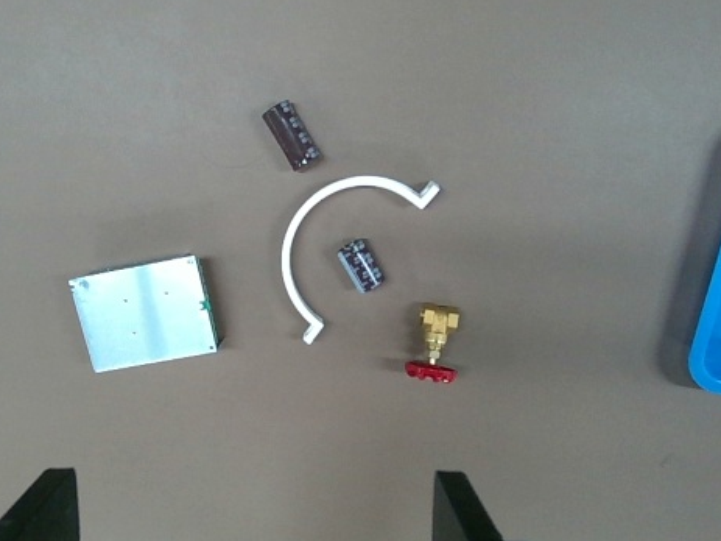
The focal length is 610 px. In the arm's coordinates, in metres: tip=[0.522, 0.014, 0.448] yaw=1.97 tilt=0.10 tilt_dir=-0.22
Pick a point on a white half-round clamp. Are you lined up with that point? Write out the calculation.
White half-round clamp: pixel (421, 198)
Spot straight below the gripper: (308, 263)
Error right in the image ≈ 0.108 m
Error up in the image ≈ 0.064 m
Image right, in the arm's axes = (cos(yaw), sin(yaw)) = (cos(1.97), sin(1.97)) = (-0.389, 0.921)
Image up, in the arm's axes = (-sin(yaw), cos(yaw)) = (-0.921, -0.389)
Move = error right * image right + error up * image up = 0.108 * (-0.389, 0.921) + 0.064 * (-0.921, -0.389) = (-0.101, 0.075) m
Goal = tip + move = (0.522, 0.014) + (-0.101, 0.075) = (0.421, 0.089) m
Length of the move = sqrt((-0.101)^2 + 0.075^2) = 0.126 m
Lined up (within 0.02 m)? 0.126 >= 0.02, so no
